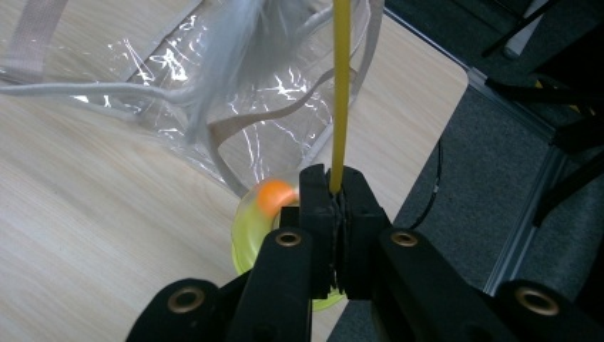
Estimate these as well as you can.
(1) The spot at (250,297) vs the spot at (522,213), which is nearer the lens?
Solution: The spot at (250,297).
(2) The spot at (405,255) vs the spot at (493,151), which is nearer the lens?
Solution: The spot at (405,255).
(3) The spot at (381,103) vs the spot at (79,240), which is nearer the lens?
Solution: The spot at (79,240).
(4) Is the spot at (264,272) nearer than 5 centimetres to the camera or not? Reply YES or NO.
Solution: NO.
